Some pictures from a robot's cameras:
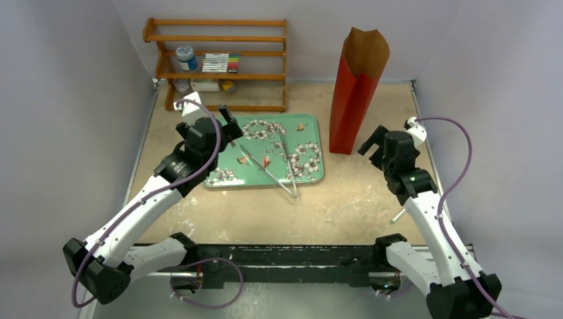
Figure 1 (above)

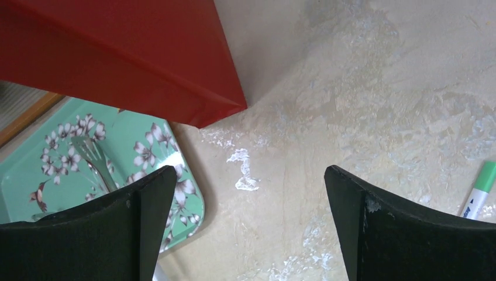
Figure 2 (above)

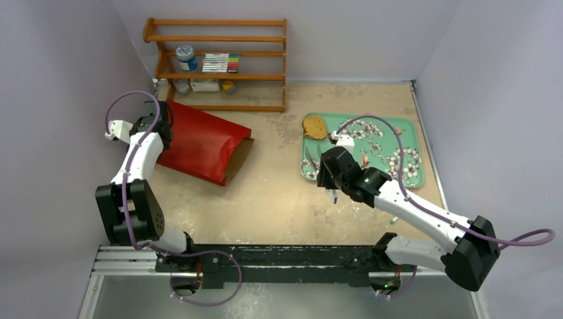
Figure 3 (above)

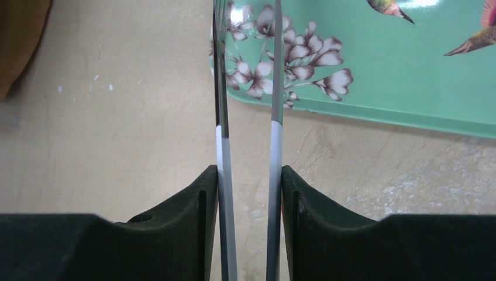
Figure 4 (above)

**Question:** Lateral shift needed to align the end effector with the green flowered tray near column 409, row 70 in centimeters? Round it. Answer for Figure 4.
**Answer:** 14 centimetres to the right, roughly.

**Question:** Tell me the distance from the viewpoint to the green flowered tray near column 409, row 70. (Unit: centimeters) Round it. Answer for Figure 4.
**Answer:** The depth is 22 centimetres.

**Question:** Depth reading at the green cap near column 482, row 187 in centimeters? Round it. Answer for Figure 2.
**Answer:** Somewhere near 25 centimetres.

